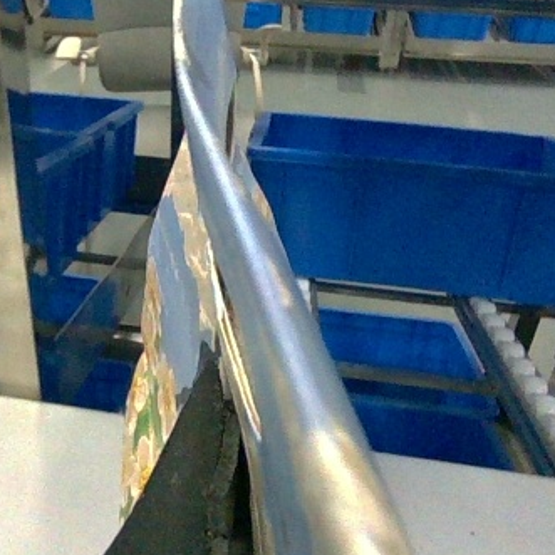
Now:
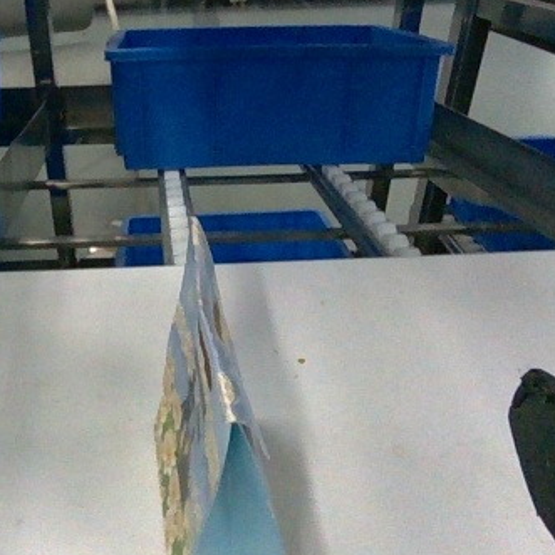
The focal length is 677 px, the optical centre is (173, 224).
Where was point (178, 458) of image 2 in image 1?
out of view
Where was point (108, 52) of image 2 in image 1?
[250, 148]
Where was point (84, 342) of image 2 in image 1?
hidden
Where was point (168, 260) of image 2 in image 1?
hidden
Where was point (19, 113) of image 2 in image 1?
[152, 180]
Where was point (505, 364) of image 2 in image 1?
out of view
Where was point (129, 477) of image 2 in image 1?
out of view
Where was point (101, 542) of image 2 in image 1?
out of view
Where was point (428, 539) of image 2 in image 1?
out of view
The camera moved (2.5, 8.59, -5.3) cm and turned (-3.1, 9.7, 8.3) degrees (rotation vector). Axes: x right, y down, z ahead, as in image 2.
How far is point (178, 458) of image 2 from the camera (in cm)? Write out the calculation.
Match in image 1: out of view, so can't triangulate
Depth ≈ 34.7 cm
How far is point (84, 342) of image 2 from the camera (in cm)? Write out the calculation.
Match in image 1: hidden, so can't triangulate
Depth ≈ 47.6 cm
